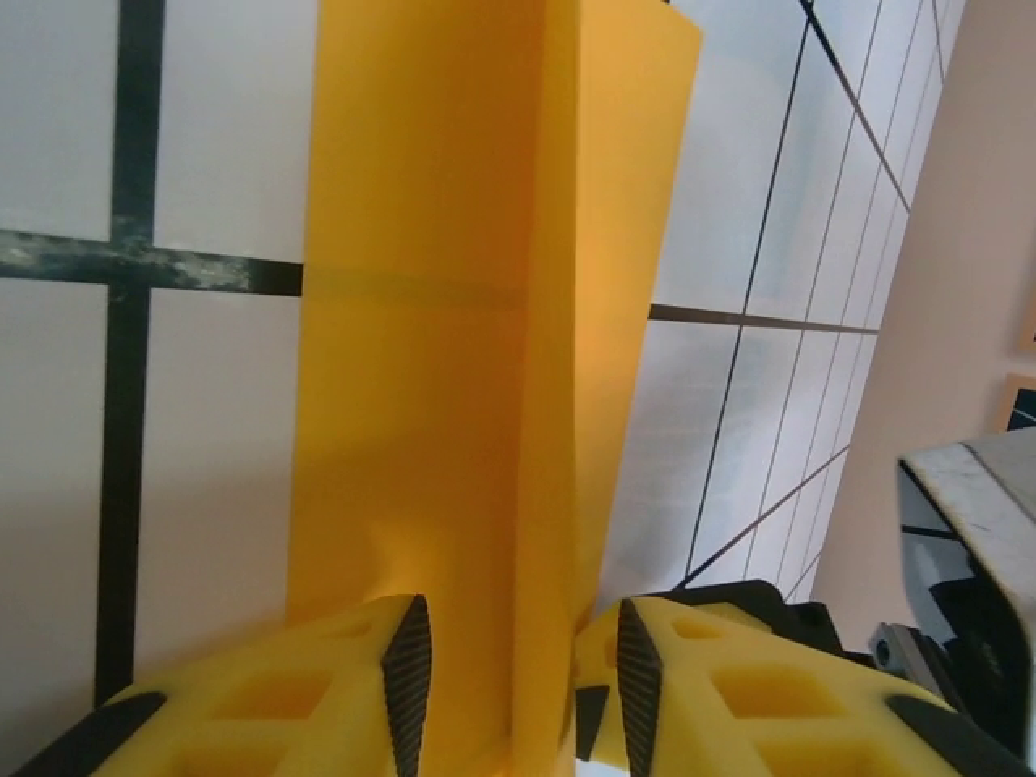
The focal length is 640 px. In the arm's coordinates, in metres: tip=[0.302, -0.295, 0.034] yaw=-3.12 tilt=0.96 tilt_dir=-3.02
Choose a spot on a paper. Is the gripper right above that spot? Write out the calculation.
Paper: pixel (420, 322)
Where the gripper would land: (405, 567)
Offset right in the image ≈ 0.006 m
Offset up in the image ≈ 0.041 m
Image right, in the arm's axes = (cos(yaw), sin(yaw)) = (cos(-3.12), sin(-3.12)) = (-1.000, -0.022)
Image up, in the arm's axes = (-sin(yaw), cos(yaw)) = (0.022, -1.000)
Move = offset right × image right + offset up × image up = 0.006 × (-1.000, -0.022) + 0.041 × (0.022, -1.000) = (-0.005, -0.041) m
Target = tip + move = (0.302, -0.295) + (-0.005, -0.041) = (0.297, -0.336) m
Distance to move = √((-0.005)² + (-0.041)²) = 0.041 m
Lined up (within 0.02 m)? 0.041 ≥ 0.02, so no
